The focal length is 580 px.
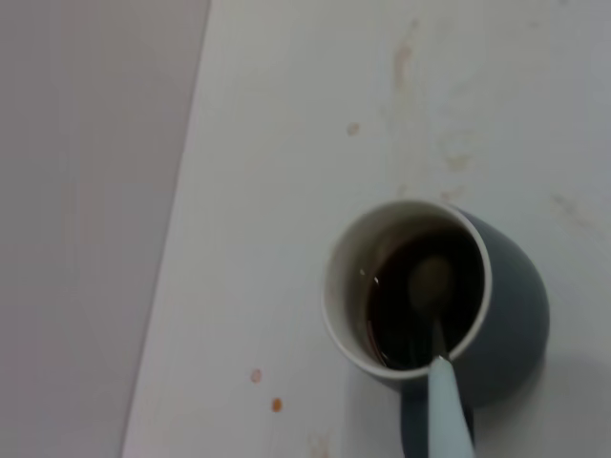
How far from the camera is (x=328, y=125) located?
0.415m

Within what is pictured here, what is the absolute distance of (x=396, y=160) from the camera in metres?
0.374

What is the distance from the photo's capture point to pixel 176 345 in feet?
1.423

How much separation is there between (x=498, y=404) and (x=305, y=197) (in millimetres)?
184

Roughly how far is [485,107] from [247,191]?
181 millimetres

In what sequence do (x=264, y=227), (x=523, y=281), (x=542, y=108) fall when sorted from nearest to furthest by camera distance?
(x=523, y=281), (x=542, y=108), (x=264, y=227)

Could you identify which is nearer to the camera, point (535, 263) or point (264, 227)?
point (535, 263)

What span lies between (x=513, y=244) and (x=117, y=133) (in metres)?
0.296

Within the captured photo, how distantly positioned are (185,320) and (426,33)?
265mm

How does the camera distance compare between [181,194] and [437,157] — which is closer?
[437,157]

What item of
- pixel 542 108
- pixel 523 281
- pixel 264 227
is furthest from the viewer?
pixel 264 227

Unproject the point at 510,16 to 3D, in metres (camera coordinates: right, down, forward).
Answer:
(0.129, -0.132, 0.360)

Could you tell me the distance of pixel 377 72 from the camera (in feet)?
1.330

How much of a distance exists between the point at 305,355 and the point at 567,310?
0.155 m

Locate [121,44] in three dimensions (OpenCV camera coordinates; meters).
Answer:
(-0.136, -0.144, 0.451)

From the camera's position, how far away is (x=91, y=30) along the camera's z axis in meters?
0.427

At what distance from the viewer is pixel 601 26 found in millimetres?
325

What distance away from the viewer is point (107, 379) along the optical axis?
424 mm

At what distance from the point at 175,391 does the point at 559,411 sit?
257 millimetres

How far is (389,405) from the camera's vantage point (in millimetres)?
327

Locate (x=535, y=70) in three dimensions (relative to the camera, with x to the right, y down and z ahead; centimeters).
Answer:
(13.6, -9.3, 33.9)

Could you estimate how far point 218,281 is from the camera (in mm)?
430

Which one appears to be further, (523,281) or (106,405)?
(106,405)
